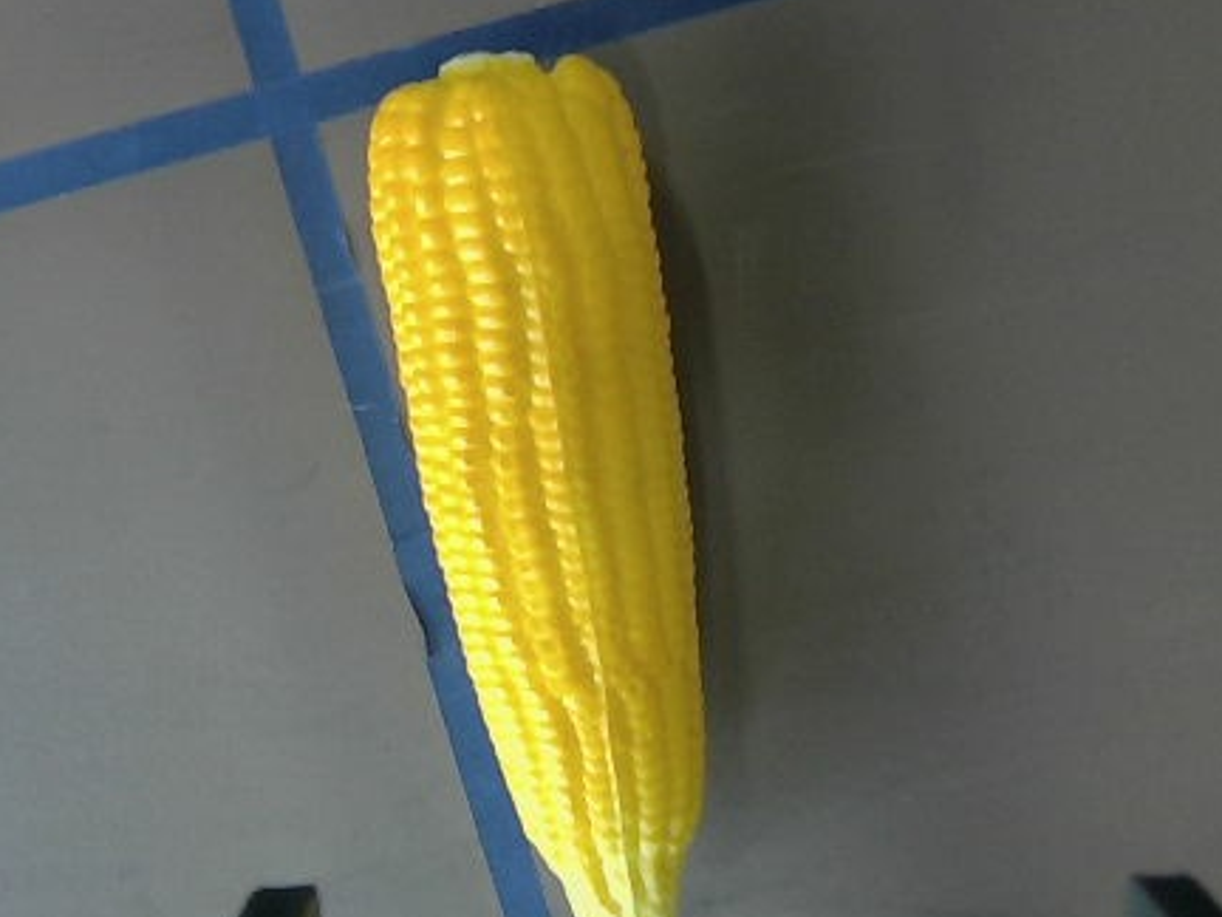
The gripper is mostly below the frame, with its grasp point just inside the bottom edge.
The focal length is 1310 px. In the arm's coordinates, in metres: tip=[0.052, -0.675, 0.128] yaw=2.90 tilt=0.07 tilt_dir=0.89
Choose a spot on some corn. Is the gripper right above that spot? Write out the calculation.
Corn: pixel (510, 213)
Spot straight below the gripper: (689, 666)
Error right in the picture ≈ -0.031 m
Error up in the picture ≈ 0.085 m
Picture right, in the arm's axes = (cos(yaw), sin(yaw)) = (cos(2.90), sin(2.90)) = (-0.971, 0.239)
Picture up, in the arm's axes = (-sin(yaw), cos(yaw)) = (-0.239, -0.971)
Move = error right * picture right + error up * picture up = -0.031 * (-0.971, 0.239) + 0.085 * (-0.239, -0.971) = (0.010, -0.090) m
Target = tip + move = (0.052, -0.675) + (0.010, -0.090) = (0.062, -0.765) m
Length of the move = sqrt(0.010^2 + (-0.090)^2) = 0.091 m
Lined up (within 0.02 m)? 0.091 >= 0.02, so no
